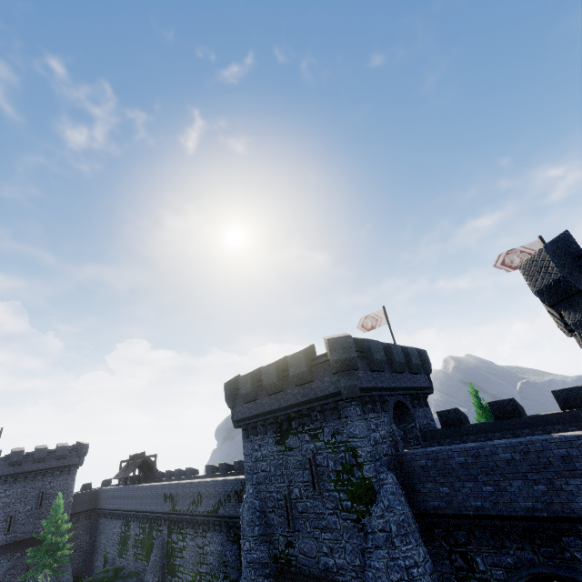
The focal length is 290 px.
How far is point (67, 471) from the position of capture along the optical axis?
143 ft

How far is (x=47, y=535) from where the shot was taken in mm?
34375

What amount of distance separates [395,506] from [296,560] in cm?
680

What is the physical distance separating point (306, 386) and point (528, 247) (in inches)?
646

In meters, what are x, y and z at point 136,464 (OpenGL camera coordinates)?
(-21.97, -24.69, -41.47)

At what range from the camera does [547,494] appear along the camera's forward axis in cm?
1127

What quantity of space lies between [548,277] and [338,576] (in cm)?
1564

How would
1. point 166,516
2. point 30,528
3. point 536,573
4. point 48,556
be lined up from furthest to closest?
1. point 30,528
2. point 48,556
3. point 166,516
4. point 536,573

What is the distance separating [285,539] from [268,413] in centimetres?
653

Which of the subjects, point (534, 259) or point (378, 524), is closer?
point (534, 259)

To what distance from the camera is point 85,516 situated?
44.8 metres

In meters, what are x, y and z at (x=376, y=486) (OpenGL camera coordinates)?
(4.01, -9.14, -13.57)

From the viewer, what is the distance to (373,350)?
16.8m

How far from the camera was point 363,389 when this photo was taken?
15398 mm

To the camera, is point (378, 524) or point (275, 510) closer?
point (378, 524)

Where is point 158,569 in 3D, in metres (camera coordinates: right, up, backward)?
(-13.19, -27.79, -29.02)

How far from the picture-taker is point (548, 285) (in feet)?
32.8

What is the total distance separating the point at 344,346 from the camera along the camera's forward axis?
1550 centimetres

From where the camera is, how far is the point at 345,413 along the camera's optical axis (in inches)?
596

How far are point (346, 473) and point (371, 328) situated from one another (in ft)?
42.2

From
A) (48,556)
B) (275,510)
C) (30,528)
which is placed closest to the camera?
(275,510)

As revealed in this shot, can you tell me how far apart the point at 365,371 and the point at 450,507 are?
6.96 metres

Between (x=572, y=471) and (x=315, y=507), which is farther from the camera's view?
(x=315, y=507)
